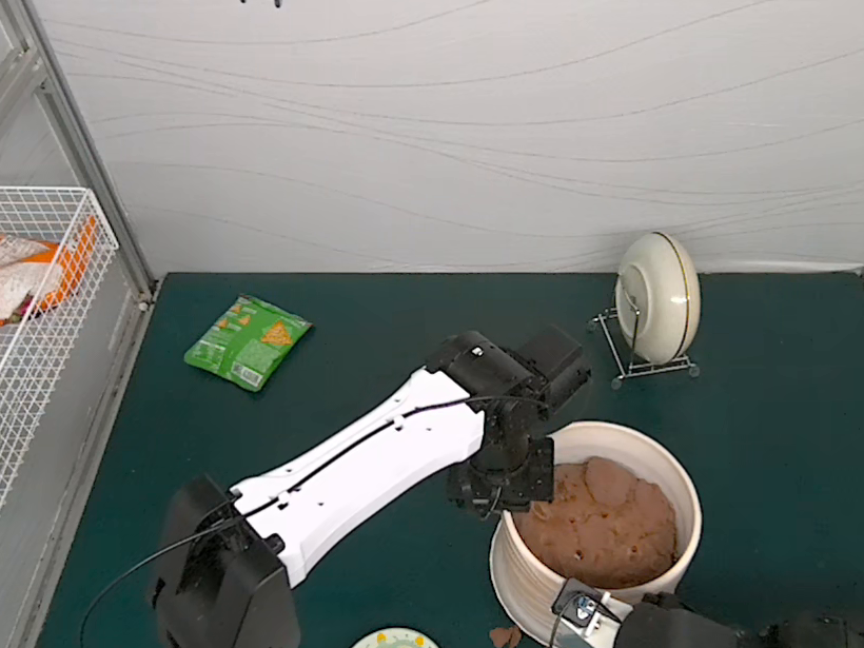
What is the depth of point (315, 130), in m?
1.07
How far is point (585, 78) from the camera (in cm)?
99.6
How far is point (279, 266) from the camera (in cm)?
125.5
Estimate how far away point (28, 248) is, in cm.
78.7
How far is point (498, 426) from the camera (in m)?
0.59
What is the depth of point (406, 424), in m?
0.54
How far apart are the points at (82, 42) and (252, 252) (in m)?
0.37
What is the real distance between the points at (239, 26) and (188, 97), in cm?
12.8
